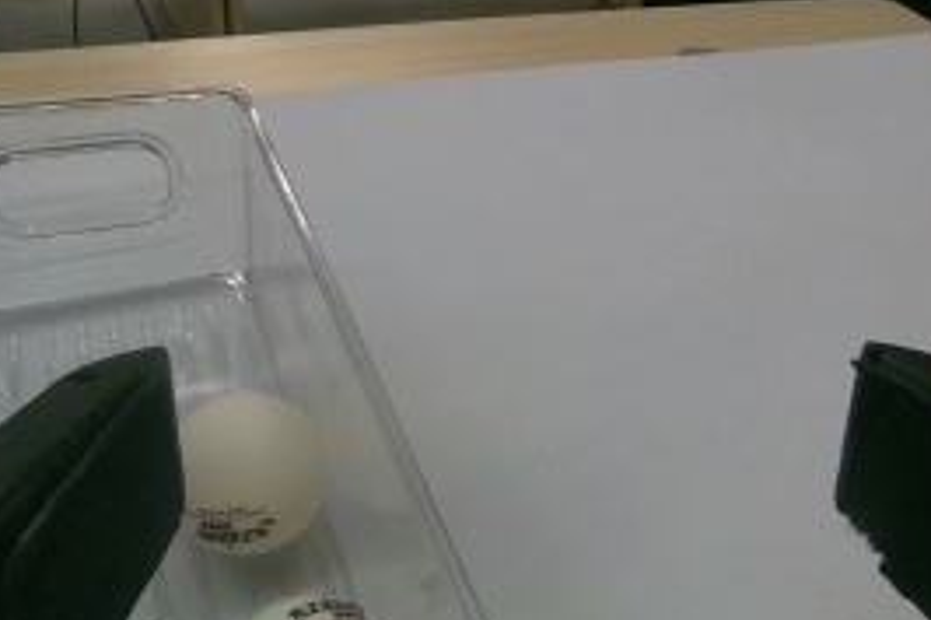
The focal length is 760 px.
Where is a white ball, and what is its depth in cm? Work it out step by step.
Pixel: (250, 439)
Edge pixels: (247, 392), (262, 552)
Apparent size = √((262 - 247)² + (552 - 392)²) = 161 px
Actual size ≈ 3.8 cm
Depth = focal length · actual size / apparent size = 760 · 3.8 / 161 = 17.9 cm
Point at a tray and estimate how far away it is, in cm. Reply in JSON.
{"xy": [61, 232], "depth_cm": 23.8}
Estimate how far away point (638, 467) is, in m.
0.240
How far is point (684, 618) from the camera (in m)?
0.207
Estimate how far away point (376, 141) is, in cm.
34.3
